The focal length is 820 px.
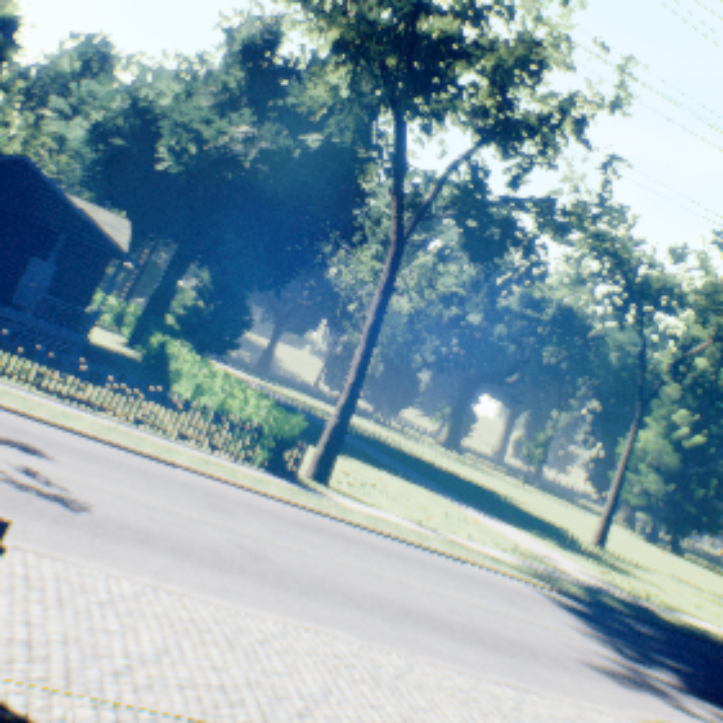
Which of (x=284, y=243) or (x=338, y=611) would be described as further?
(x=284, y=243)

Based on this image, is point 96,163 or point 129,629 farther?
point 96,163

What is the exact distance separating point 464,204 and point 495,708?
18622 millimetres

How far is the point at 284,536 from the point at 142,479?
3.20 m

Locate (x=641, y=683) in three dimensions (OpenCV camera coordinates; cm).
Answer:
(595, 655, 1868)

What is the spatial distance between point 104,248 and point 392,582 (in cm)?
2106

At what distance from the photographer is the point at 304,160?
46299 mm

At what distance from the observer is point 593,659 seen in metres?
18.9

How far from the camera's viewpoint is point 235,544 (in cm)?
1599

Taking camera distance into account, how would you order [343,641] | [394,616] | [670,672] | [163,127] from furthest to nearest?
1. [163,127]
2. [670,672]
3. [394,616]
4. [343,641]

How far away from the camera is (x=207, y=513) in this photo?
17.5 metres

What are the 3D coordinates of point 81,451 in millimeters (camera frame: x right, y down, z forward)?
(-5972, 1738, 18333)

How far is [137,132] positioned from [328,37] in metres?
27.0

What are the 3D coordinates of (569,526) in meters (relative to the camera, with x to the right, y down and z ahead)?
(13.65, 10.16, 56.04)

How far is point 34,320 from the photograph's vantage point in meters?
32.9

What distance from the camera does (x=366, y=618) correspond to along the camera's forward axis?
48.2ft

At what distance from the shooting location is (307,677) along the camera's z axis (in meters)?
10.9

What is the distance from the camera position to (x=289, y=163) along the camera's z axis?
157 feet

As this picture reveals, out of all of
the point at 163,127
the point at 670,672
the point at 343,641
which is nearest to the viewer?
the point at 343,641

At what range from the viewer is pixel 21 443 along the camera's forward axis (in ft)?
55.1

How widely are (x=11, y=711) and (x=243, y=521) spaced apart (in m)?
10.6

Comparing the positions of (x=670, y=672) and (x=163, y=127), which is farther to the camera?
(x=163, y=127)

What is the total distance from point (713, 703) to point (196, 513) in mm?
12207
